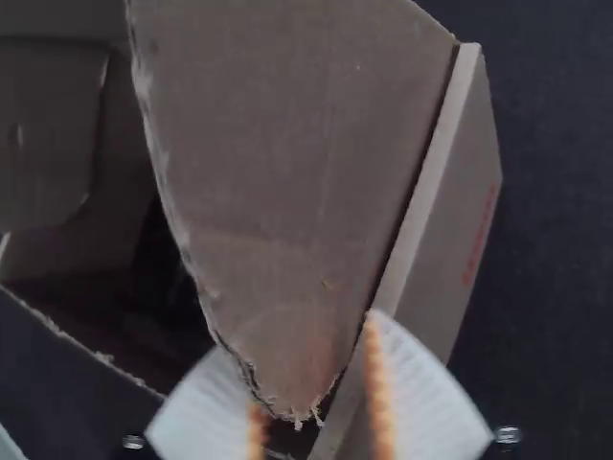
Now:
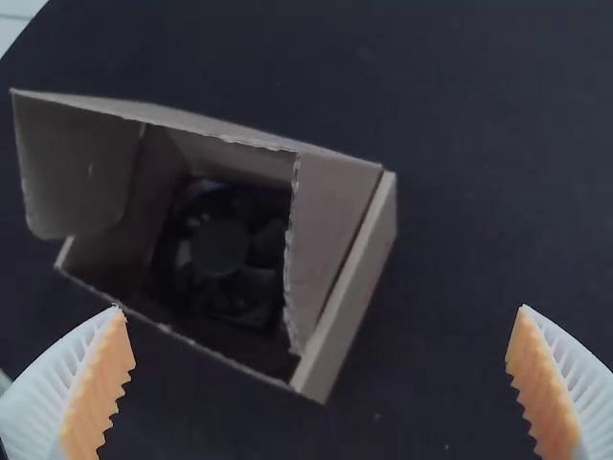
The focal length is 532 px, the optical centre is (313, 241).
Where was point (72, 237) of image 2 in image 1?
[8, 235]
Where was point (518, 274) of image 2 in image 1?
out of view
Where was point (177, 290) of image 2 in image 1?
[181, 304]
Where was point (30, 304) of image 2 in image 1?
[20, 338]
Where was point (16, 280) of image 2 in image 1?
[8, 310]
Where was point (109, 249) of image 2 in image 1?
[74, 251]
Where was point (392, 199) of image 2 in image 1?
[484, 98]
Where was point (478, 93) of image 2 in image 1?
out of view
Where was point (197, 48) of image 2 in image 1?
out of view
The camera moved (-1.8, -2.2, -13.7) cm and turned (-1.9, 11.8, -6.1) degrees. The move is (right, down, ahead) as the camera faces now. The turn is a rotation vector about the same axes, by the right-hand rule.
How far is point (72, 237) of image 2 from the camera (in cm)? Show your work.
Same point in image 1: (8, 235)
Lens distortion: too large to triangulate
Depth ~ 29.7 cm
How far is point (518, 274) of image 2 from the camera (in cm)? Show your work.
Same point in image 1: out of view, so can't triangulate
Depth ~ 34.0 cm
